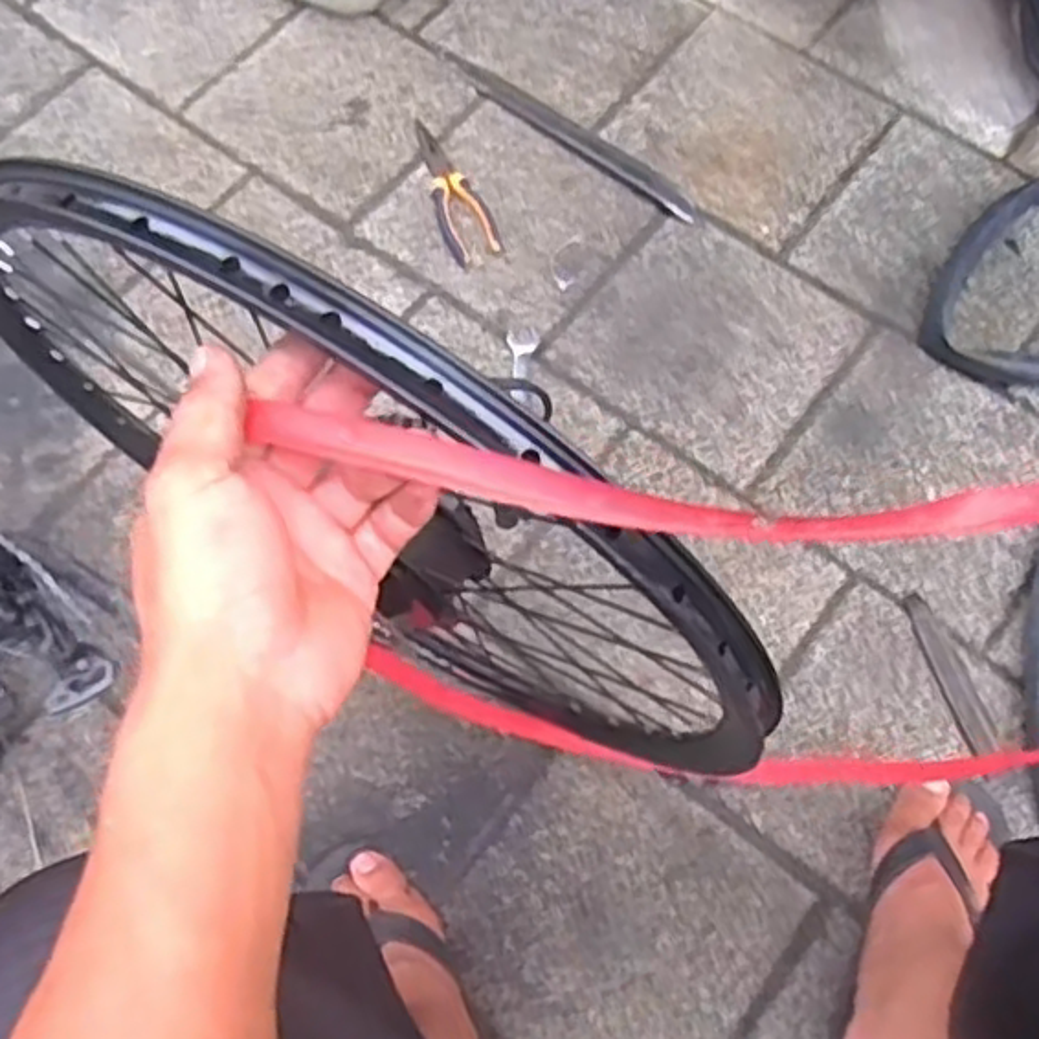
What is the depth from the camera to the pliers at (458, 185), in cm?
109.4
